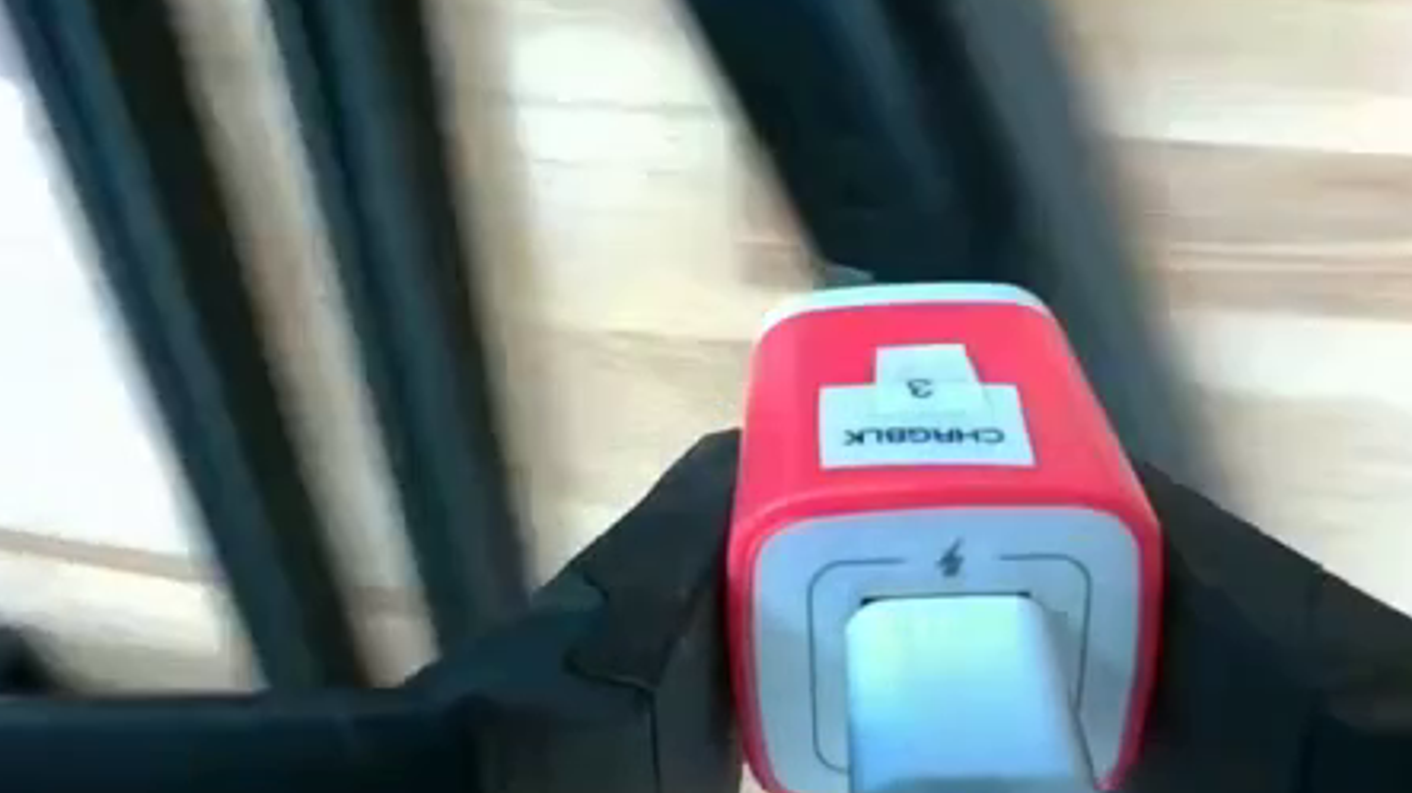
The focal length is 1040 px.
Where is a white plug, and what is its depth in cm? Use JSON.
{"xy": [964, 734], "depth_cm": 7.1}
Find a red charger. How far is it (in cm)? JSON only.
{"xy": [935, 469], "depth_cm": 7.7}
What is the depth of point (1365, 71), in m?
0.159
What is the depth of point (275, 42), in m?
0.180
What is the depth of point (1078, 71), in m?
0.168
